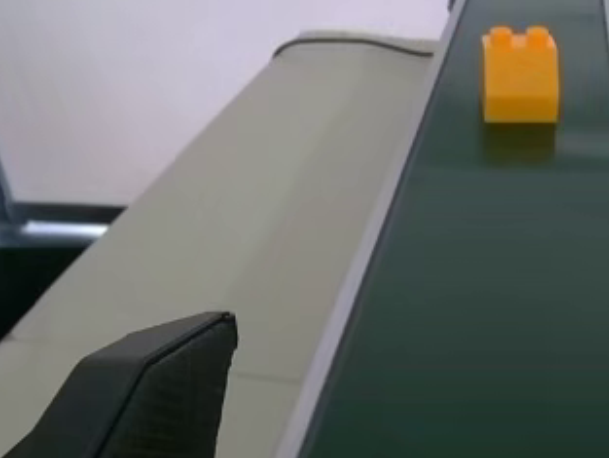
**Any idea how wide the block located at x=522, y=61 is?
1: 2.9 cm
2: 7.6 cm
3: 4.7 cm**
1

